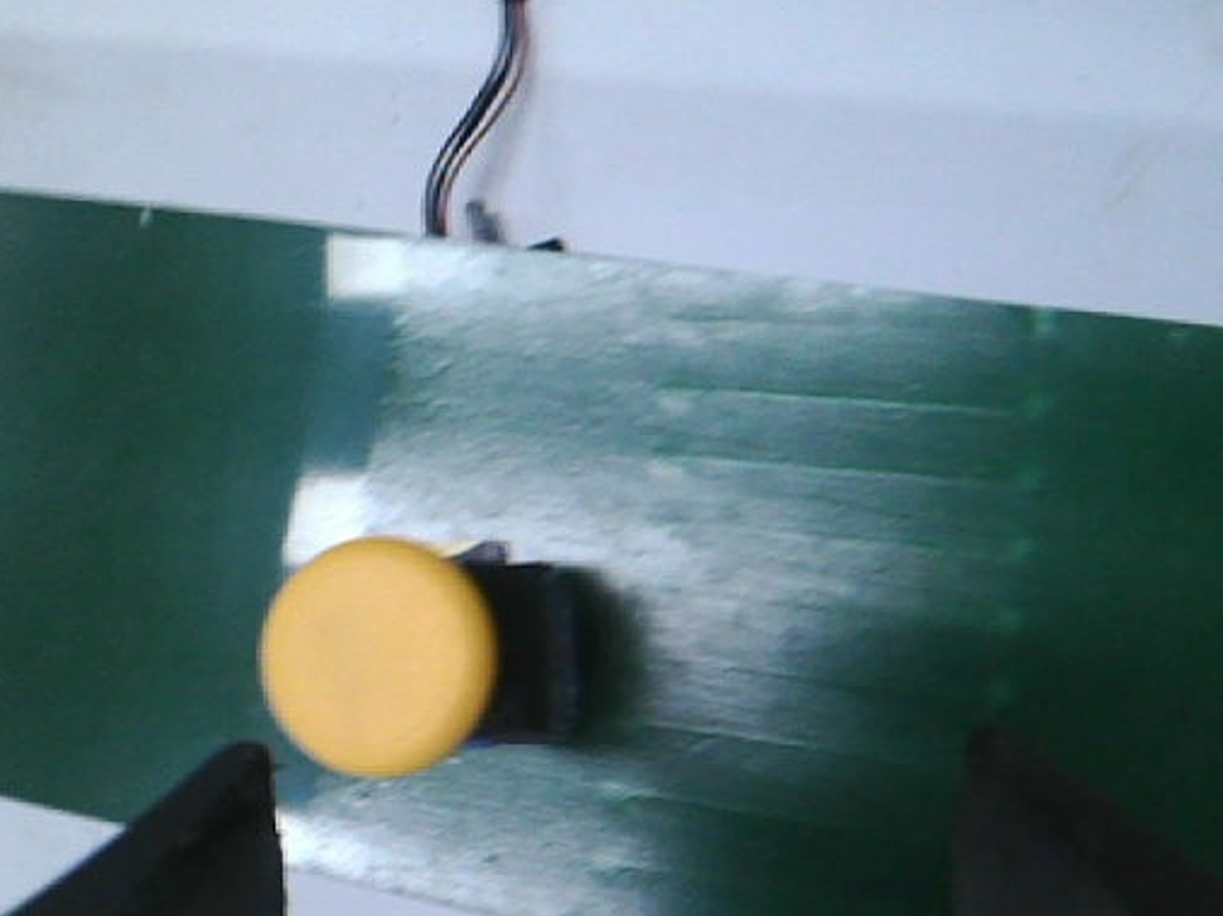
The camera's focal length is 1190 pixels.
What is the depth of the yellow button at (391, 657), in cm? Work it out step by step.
Real size ~ 3.8 cm
Edges: (259, 657), (494, 657)
Apparent size = 494 - 259 = 235 px
Depth = focal length * real size / apparent size = 1190 * 3.8 / 235 = 19.2 cm
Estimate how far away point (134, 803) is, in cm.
27.2
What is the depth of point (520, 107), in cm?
34.8
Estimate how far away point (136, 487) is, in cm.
28.1
